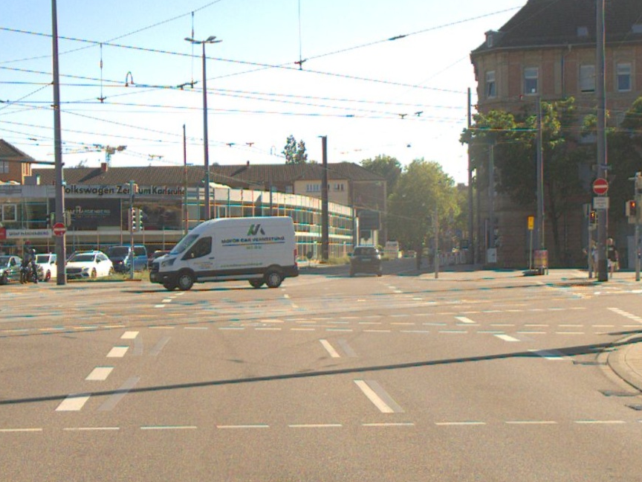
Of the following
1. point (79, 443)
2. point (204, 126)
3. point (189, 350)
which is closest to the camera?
point (79, 443)

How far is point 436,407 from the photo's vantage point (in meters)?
12.5

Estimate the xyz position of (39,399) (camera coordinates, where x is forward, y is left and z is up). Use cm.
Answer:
(1284, 306, -165)

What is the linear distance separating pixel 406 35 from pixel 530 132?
54354 mm

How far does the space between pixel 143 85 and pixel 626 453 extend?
2225cm

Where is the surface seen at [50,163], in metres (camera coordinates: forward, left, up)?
(54.30, 12.42, 3.40)

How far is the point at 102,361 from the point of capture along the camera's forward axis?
17073 mm

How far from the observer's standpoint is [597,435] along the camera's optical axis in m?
10.7

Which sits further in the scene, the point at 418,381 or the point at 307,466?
the point at 418,381

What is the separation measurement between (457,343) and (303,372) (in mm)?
5114

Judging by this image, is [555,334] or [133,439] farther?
[555,334]

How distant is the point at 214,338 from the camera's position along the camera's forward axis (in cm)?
2082

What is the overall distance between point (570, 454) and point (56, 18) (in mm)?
48237

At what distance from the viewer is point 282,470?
346 inches

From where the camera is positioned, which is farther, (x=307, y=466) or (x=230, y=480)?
(x=307, y=466)

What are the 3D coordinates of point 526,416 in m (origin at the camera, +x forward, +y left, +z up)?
(12.10, -2.04, -1.66)

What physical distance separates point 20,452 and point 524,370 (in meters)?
8.66

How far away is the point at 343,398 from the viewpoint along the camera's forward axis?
13.2 metres

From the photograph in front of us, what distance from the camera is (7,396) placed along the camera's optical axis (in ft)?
43.1

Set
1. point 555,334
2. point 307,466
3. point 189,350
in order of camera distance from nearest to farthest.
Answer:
1. point 307,466
2. point 189,350
3. point 555,334

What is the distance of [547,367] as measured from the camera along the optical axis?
16.8m

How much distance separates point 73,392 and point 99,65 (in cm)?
2088

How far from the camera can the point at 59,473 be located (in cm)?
852
